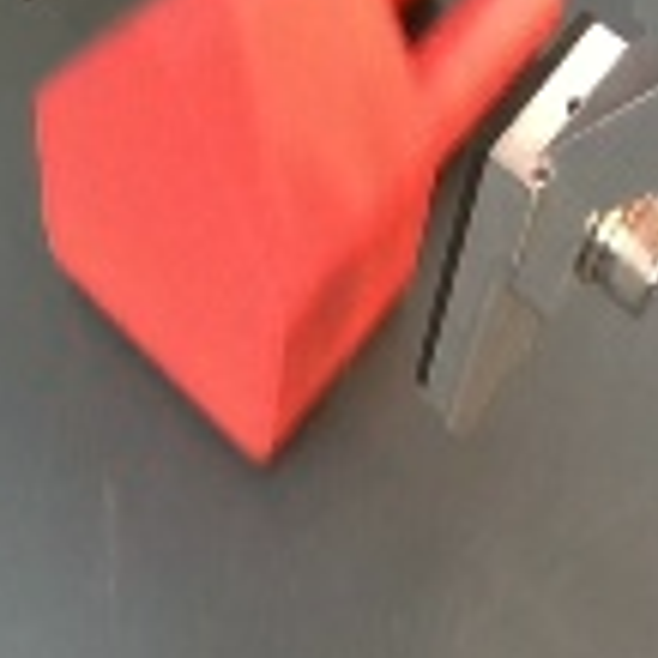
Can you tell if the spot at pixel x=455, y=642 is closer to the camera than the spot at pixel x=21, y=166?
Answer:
yes
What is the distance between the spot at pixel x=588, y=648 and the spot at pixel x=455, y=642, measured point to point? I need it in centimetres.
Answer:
about 2.0 cm
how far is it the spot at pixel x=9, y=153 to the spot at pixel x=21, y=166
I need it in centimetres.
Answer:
about 0.4 cm
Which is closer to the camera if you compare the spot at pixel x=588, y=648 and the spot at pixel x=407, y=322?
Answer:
the spot at pixel x=588, y=648
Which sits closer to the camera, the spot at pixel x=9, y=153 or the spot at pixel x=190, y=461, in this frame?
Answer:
the spot at pixel x=190, y=461
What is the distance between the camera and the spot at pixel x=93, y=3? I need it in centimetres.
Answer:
about 20.6 cm
